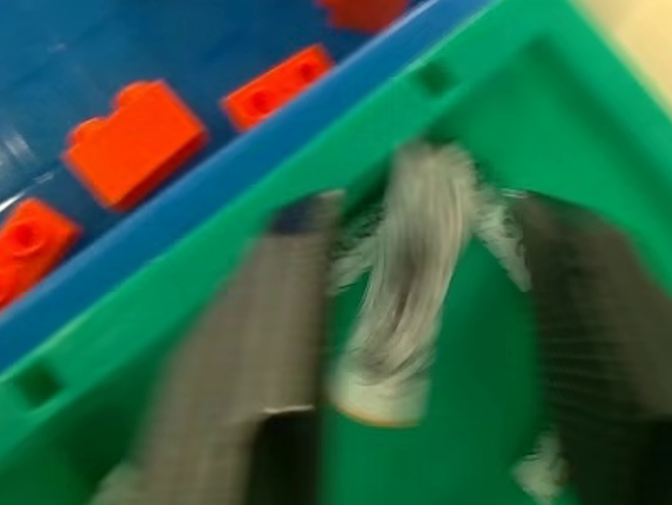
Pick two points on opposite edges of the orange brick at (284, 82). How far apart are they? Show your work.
Physical size ≈ 3.1 cm
Edges: (230, 117), (327, 56)
Apparent size = √((327 - 230)² + (117 - 56)²) = 115 px
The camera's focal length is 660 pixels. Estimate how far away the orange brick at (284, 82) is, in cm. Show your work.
Distance = focal length × physical size / apparent size = 660 × 3.1 / 115 = 17.8 cm
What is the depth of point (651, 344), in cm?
6.4
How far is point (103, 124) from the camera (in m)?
0.17
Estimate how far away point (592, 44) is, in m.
0.13
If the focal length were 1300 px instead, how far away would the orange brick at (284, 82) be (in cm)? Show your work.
Distance = focal length × physical size / apparent size = 1300 × 3.1 / 115 = 35.0 cm
